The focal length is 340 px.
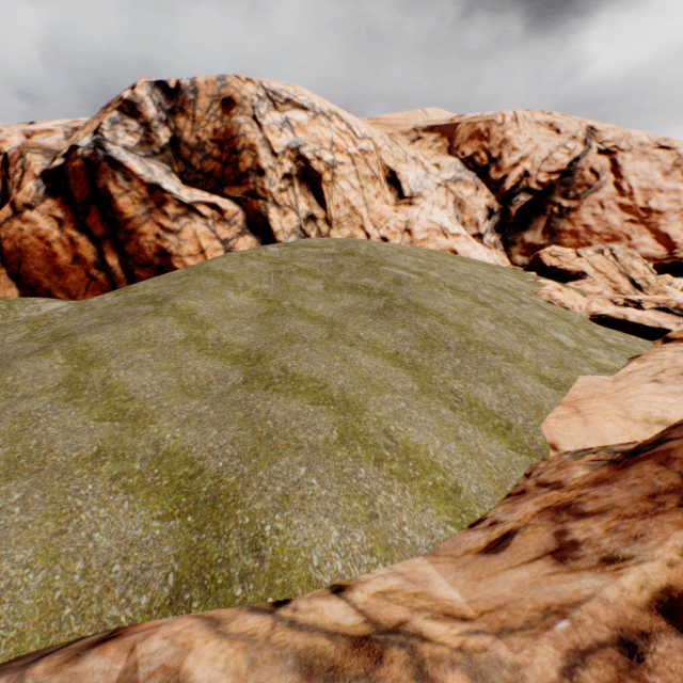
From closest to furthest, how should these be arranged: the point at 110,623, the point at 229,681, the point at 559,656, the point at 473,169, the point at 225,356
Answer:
the point at 559,656, the point at 229,681, the point at 110,623, the point at 225,356, the point at 473,169

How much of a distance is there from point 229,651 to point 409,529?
2.88 meters

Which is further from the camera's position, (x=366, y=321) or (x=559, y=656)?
(x=366, y=321)

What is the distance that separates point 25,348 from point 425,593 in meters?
12.8

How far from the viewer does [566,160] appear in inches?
1259

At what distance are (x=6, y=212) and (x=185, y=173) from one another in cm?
1059

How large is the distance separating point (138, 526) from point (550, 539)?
16.9ft

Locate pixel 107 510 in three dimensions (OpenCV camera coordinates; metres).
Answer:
(-3.40, 2.46, 4.96)

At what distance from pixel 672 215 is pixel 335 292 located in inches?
1470

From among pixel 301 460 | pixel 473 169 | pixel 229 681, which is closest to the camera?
pixel 229 681

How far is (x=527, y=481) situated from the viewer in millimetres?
6258

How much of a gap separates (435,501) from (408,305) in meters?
7.98

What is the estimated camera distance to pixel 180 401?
7477 mm

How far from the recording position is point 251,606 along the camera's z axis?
358 centimetres

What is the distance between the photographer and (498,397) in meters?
8.69

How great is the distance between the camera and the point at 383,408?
723cm

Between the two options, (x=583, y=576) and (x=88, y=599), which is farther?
(x=88, y=599)

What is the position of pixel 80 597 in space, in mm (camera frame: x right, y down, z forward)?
(-3050, 2988, 3992)

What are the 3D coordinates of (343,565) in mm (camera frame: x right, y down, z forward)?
(20, 2736, 4180)

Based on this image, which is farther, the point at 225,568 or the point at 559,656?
the point at 225,568

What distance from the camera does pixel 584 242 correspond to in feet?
109

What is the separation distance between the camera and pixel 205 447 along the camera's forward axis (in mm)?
6035

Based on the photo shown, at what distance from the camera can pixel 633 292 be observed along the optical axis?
2178 centimetres
